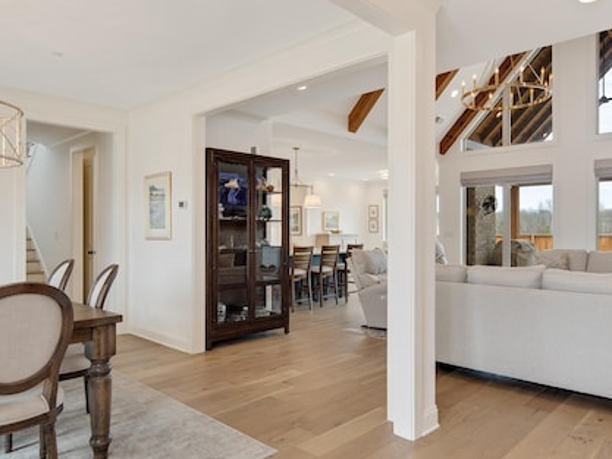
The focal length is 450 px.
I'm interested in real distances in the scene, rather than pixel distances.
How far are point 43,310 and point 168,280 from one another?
2856mm

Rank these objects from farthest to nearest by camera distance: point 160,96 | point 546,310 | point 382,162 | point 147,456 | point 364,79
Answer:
point 382,162
point 160,96
point 364,79
point 546,310
point 147,456

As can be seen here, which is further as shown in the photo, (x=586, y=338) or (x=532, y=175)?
(x=532, y=175)

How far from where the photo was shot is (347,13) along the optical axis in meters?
3.00

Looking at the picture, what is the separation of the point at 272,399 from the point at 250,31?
2.72 meters

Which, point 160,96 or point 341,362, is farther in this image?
point 160,96

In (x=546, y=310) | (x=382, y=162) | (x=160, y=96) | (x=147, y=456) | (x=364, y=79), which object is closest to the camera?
(x=147, y=456)

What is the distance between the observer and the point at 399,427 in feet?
8.87

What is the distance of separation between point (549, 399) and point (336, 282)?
187 inches

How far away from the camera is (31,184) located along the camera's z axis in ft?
27.4

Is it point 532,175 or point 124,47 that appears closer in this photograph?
point 124,47

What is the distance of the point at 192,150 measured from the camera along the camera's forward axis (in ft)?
15.4

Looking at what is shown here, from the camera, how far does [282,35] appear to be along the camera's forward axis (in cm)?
342

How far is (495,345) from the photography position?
138 inches

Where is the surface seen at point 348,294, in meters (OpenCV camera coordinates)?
(0.81, 1.18, 8.39)

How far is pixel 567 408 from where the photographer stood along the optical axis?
119 inches

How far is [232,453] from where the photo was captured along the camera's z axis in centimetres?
259

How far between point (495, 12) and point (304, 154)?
20.8 feet

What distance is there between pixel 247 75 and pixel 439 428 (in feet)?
10.6

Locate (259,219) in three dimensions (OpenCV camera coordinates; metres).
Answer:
(-0.52, -0.13, 5.28)

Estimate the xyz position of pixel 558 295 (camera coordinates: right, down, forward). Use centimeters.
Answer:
(184, 48, 315)

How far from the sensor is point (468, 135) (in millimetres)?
8801

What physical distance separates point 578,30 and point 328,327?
13.5 ft
